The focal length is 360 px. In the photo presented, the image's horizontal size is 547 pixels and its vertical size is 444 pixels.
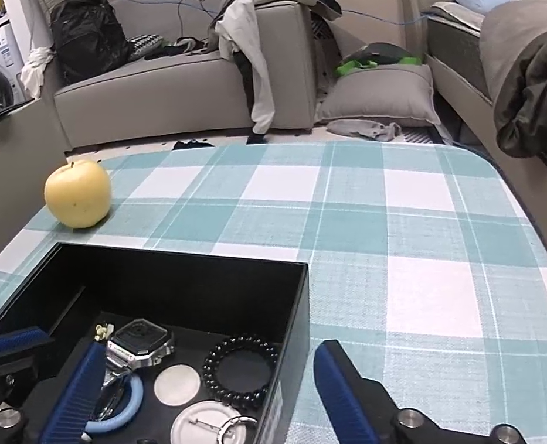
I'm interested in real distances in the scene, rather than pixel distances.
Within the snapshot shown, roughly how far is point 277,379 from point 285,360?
0.012m

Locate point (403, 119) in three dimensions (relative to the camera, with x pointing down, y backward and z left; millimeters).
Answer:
(-385, -1267, -496)

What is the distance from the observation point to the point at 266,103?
4.104 ft

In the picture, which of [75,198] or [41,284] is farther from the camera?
[75,198]

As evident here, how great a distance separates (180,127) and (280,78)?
1.513 feet

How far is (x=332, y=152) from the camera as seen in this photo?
1.461ft

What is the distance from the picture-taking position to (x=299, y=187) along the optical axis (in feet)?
1.264

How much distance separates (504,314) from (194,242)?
0.885ft

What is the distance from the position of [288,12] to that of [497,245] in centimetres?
111.5

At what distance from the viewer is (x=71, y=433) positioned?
6.8cm

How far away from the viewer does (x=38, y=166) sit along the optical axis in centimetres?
45.9

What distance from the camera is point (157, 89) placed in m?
1.306

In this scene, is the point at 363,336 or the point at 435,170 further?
the point at 435,170

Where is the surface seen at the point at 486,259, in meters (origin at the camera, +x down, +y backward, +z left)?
(0.028, -0.269, -0.183)

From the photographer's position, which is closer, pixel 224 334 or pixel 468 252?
pixel 224 334

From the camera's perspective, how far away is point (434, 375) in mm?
194

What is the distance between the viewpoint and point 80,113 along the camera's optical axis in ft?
4.651

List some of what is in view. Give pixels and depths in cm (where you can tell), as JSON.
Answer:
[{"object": "checked tablecloth", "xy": [406, 266], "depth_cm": 27.4}, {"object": "light blue bangle", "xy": [119, 409]}, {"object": "yellow apple", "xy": [78, 194], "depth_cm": 32.8}]
